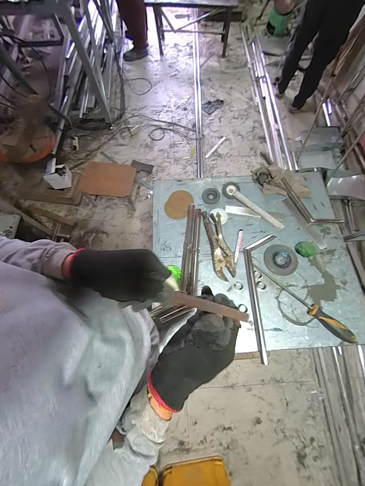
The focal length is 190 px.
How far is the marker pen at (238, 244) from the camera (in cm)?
58.4
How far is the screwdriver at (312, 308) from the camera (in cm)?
52.0
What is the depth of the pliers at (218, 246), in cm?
58.2
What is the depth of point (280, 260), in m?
0.570
